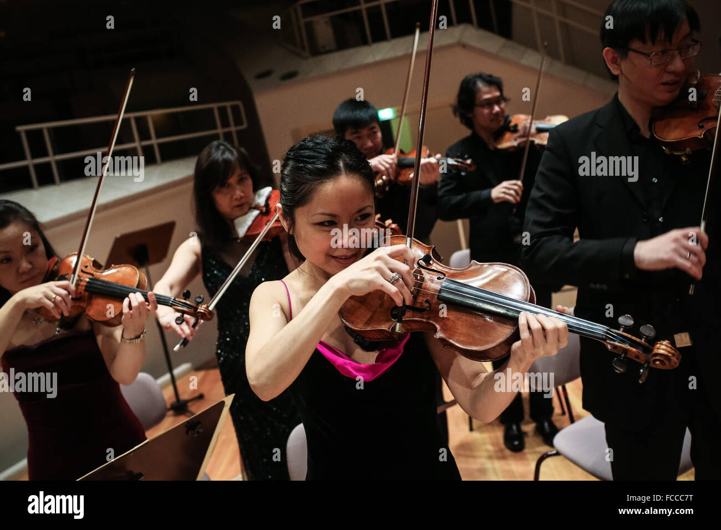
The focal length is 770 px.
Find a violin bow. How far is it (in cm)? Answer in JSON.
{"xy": [98, 187], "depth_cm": 205.5}
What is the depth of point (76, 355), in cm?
214.0
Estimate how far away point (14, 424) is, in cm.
315.8
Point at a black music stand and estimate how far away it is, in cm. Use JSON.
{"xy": [146, 256], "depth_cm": 312.6}
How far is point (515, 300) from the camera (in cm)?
158.8
